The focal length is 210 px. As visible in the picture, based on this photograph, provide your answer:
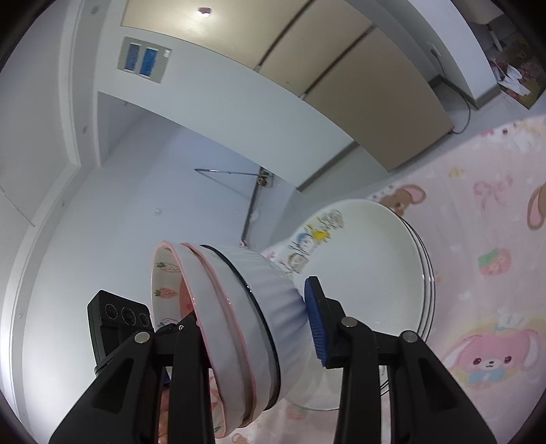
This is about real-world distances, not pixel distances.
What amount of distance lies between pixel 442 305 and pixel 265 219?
8.144 feet

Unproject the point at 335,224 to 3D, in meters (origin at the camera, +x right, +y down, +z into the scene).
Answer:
(0.071, -0.004, 0.225)

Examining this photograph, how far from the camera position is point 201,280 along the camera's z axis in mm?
77

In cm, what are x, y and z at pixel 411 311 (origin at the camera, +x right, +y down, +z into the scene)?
(9.4, 5.7, 11.1)

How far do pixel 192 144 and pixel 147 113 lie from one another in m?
1.034

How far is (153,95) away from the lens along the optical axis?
1292mm

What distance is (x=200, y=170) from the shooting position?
2.905 metres

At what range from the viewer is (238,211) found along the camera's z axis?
304.3 cm

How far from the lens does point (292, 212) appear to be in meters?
2.031

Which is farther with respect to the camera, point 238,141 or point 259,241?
point 259,241

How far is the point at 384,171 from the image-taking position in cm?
116.0

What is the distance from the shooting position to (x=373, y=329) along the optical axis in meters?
0.154

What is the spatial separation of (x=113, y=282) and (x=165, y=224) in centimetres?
99.8

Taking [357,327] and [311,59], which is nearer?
[357,327]

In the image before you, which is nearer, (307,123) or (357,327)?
(357,327)

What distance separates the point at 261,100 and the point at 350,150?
81.4cm

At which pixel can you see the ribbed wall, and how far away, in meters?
(273,293), 0.090 meters

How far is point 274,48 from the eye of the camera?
0.628 m
